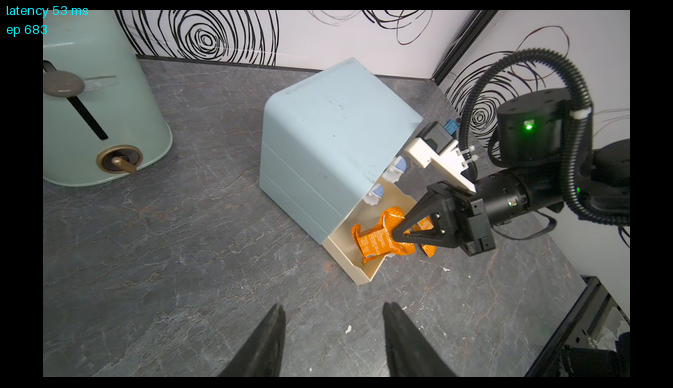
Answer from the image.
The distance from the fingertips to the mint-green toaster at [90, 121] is 279mm.
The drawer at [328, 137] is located 151mm from the end effector's fingertips.
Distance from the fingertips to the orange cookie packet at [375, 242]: 201mm.
